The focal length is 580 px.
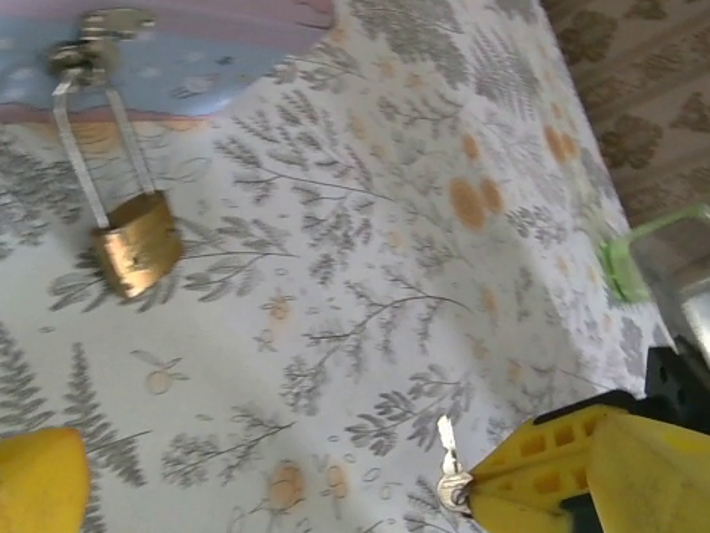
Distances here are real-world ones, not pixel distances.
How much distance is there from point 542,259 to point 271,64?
0.312 metres

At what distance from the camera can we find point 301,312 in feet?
0.829

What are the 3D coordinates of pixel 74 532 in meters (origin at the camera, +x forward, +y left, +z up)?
(0.089, 0.044, -0.042)

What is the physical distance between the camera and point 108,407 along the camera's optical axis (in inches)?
7.08

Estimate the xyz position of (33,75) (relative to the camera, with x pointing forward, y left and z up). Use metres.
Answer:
(0.159, 0.093, 0.055)

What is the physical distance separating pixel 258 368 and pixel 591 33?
662mm

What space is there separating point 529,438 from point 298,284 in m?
0.112

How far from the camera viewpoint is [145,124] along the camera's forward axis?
22.0 centimetres

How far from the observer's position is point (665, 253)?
186 millimetres

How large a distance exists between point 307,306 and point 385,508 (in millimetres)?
94

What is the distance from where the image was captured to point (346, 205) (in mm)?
297

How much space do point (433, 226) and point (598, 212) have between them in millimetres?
313

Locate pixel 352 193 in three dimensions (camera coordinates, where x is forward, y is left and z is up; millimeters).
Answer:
(304, 1, 39)

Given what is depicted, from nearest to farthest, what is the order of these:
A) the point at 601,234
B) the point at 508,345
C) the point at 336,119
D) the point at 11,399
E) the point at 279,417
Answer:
the point at 11,399 < the point at 279,417 < the point at 336,119 < the point at 508,345 < the point at 601,234

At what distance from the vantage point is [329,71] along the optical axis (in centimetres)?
32.1

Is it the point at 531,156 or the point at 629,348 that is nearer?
the point at 531,156

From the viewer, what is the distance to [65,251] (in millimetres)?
183

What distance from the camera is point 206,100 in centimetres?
22.3

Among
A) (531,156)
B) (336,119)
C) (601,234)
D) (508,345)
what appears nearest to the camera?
(336,119)

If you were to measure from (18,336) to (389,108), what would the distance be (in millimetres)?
256

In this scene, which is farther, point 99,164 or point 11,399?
point 99,164

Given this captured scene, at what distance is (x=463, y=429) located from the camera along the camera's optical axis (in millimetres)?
314

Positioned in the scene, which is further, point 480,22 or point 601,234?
point 601,234
